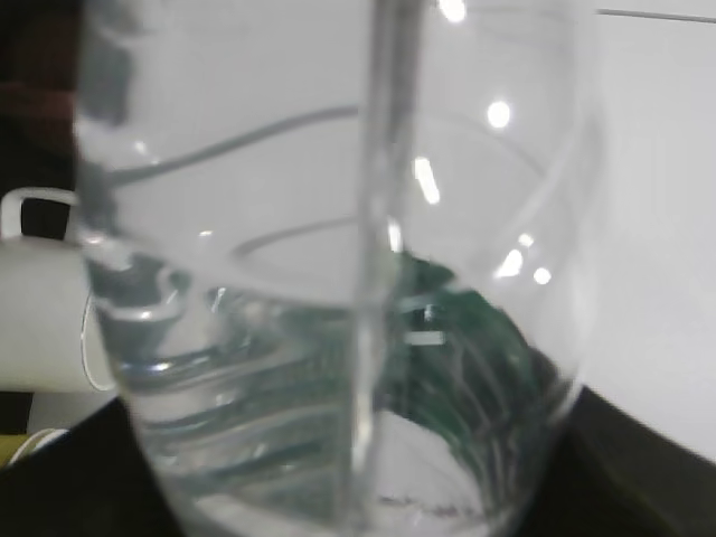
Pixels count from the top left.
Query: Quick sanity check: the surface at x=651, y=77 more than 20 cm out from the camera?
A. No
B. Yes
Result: B
